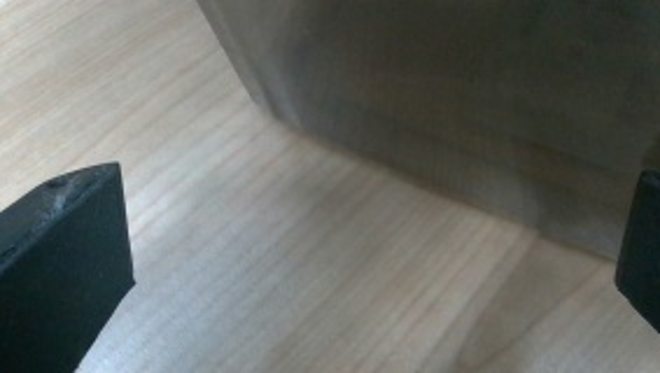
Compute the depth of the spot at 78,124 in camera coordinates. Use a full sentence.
The scene depth at the spot at 78,124 is 16.9 centimeters.

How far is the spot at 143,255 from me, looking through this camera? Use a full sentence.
The distance between the lens and the spot at 143,255 is 14.8 centimeters.

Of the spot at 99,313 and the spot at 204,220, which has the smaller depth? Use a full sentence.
In the depth comparison of the spot at 99,313 and the spot at 204,220, the closer one is the spot at 99,313.

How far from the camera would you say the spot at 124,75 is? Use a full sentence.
The estimated depth of the spot at 124,75 from the camera is 17.6 centimeters.

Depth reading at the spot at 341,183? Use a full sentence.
The distance from the camera to the spot at 341,183 comes out to 15.4 centimeters.

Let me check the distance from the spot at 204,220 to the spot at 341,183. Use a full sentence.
Going straight from the spot at 204,220 to the spot at 341,183 covers 4.3 centimeters.

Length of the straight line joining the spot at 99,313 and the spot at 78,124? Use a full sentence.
The straight-line distance between the spot at 99,313 and the spot at 78,124 is 11.1 centimeters.

